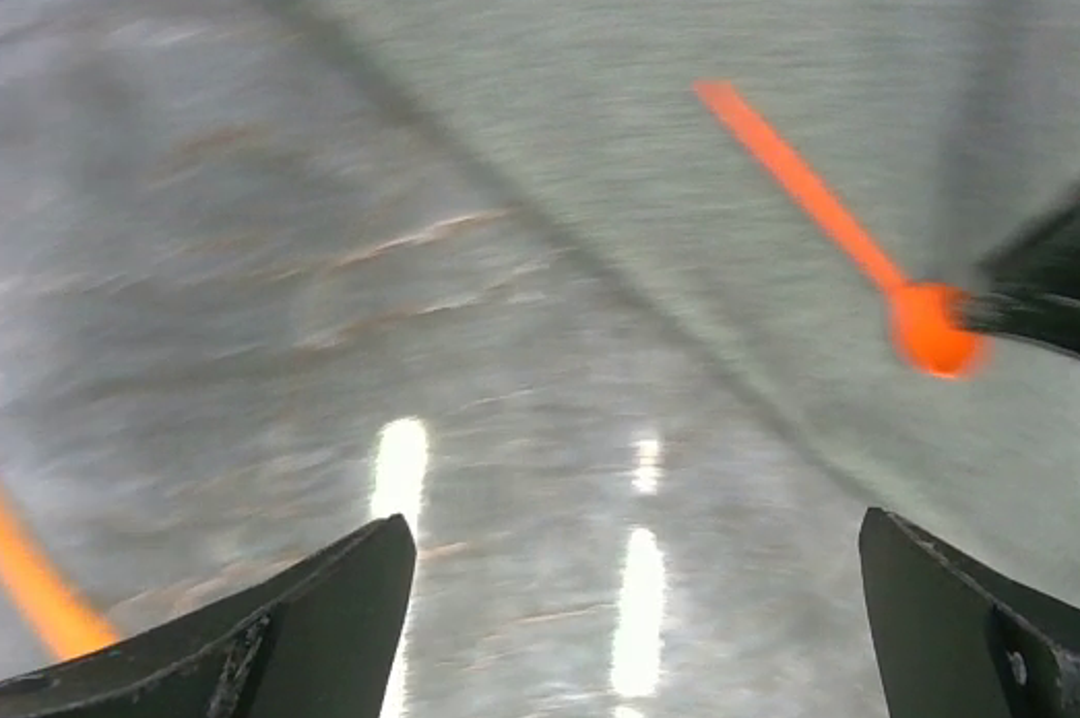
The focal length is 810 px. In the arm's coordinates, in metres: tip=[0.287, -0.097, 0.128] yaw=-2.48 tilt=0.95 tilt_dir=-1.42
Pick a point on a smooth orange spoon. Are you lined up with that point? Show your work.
Smooth orange spoon: at (932, 339)
Where the gripper would land if it went straight down: (422, 467)
Error right in the image ≈ 0.228 m
Error up in the image ≈ 0.040 m
Image right, in the arm's axes = (cos(yaw), sin(yaw)) = (cos(-2.48), sin(-2.48)) = (-0.789, -0.614)
Image up, in the arm's axes = (-sin(yaw), cos(yaw)) = (0.614, -0.789)
Move = error right · image right + error up · image up = 0.228 · (-0.789, -0.614) + 0.040 · (0.614, -0.789) = (-0.155, -0.172) m
Target = tip + move = (0.287, -0.097) + (-0.155, -0.172) = (0.132, -0.269) m
Distance to move = √((-0.155)² + (-0.172)²) = 0.232 m
Lined up (within 0.02 m)? 0.232 ≥ 0.02, so no
